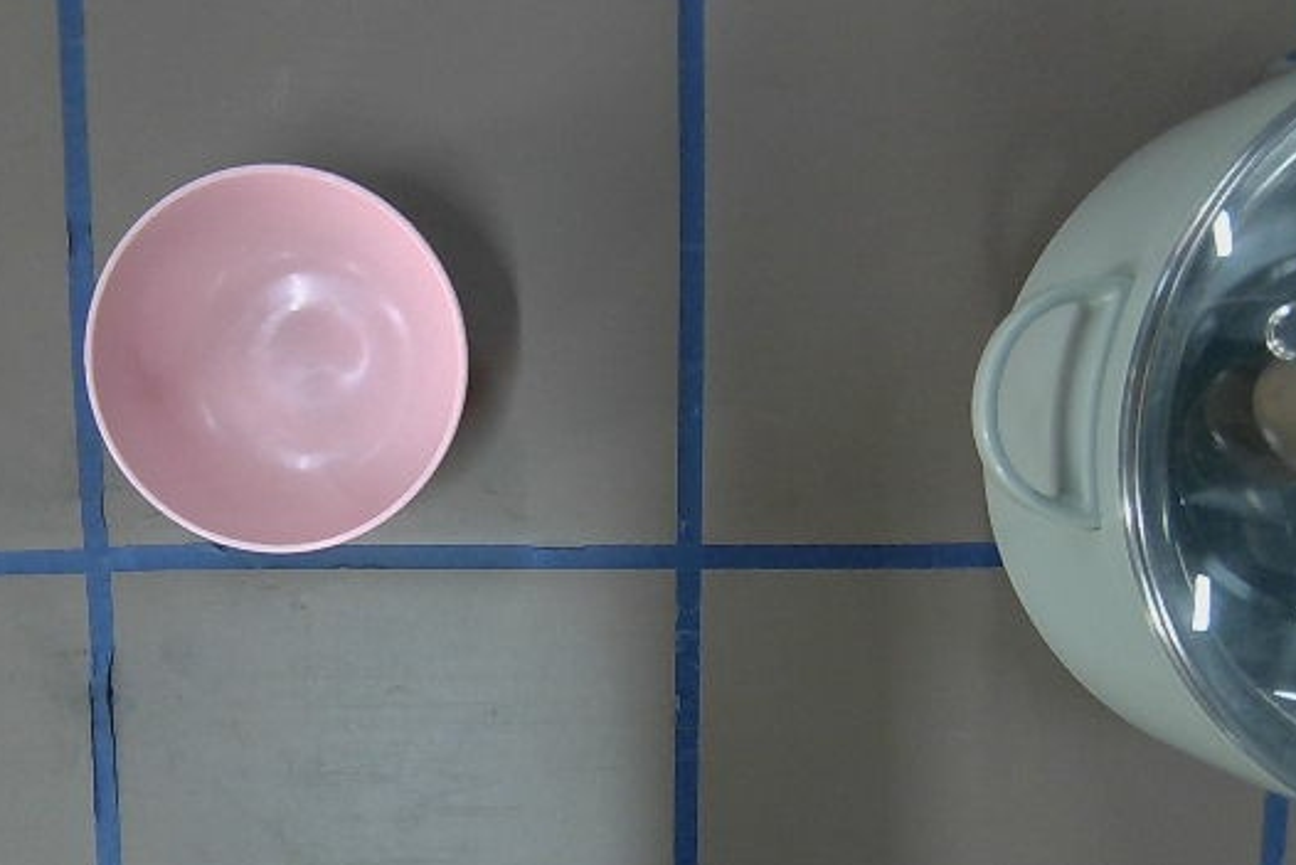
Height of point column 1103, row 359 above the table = 115 millimeters
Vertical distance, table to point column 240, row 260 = 20 millimeters
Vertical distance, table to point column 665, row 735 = 0 millimeters
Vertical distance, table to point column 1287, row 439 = 61 millimeters
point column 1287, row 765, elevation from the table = 122 millimeters
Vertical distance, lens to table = 452 millimeters
